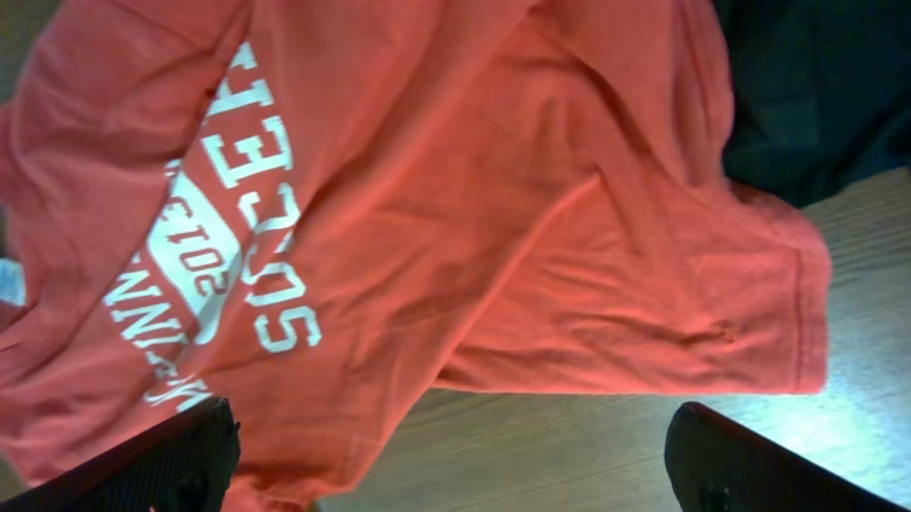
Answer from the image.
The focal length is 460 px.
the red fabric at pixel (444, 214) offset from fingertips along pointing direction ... 21.0 cm
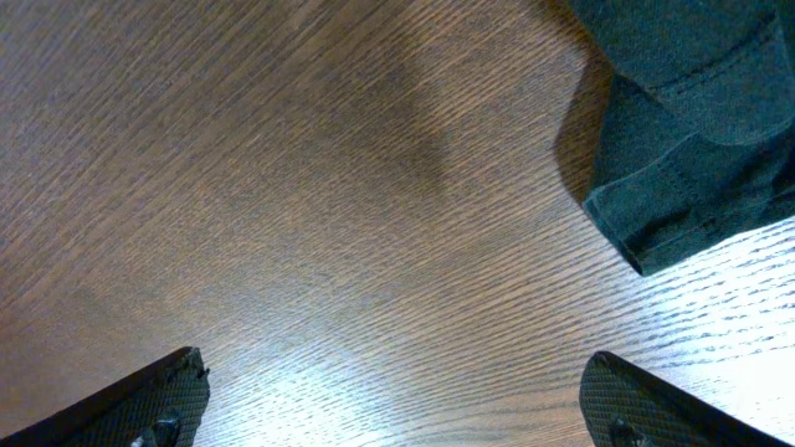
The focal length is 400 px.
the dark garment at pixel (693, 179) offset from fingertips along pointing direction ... 4.6 cm
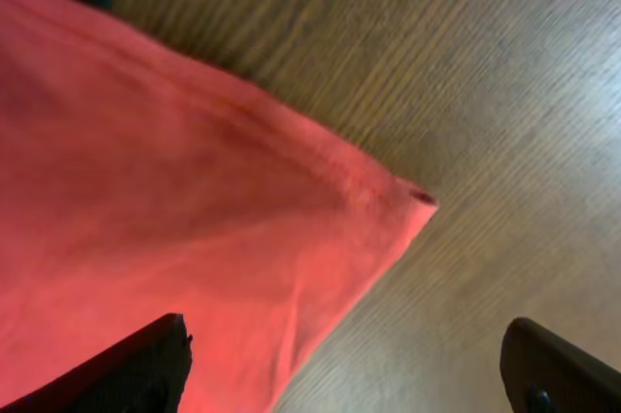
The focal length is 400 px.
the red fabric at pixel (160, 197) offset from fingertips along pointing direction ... 6.0 cm
